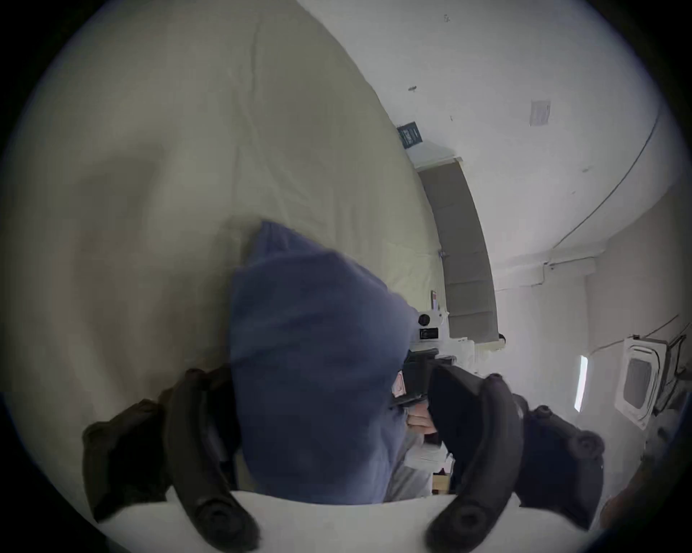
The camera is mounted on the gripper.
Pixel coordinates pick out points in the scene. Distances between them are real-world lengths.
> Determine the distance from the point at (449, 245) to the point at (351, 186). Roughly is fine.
Around 98 centimetres, point to point.
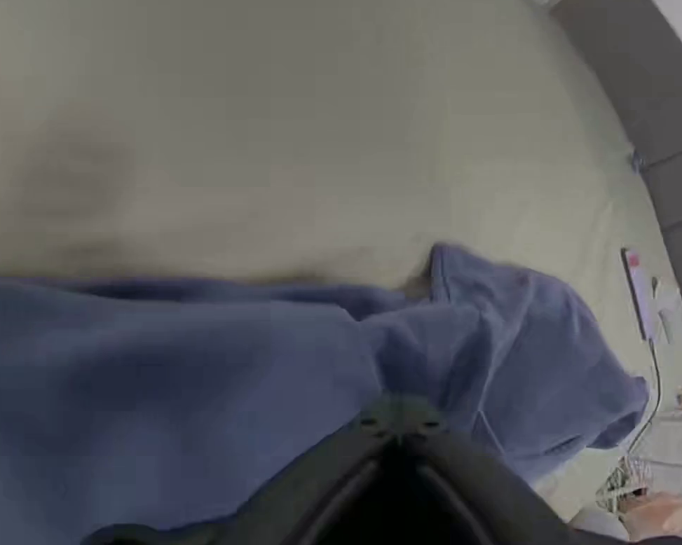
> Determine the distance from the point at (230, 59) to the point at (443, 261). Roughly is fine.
Around 18 centimetres, point to point.
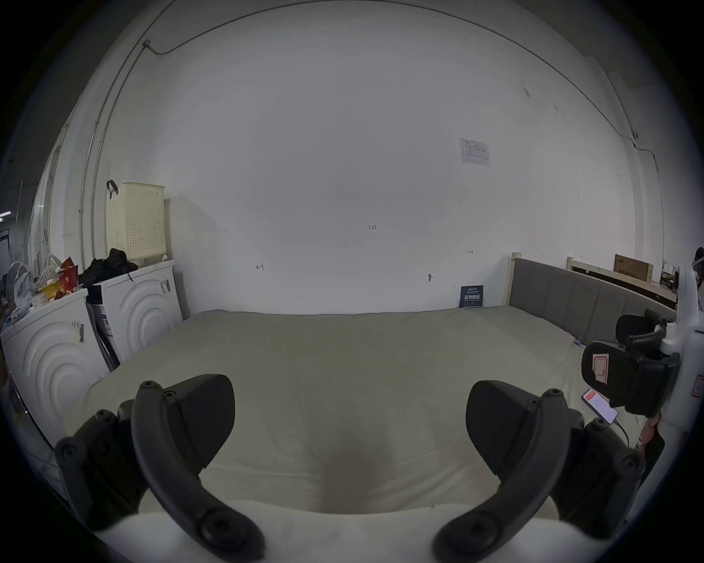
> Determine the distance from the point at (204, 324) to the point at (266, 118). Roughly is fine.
Around 122 centimetres, point to point.
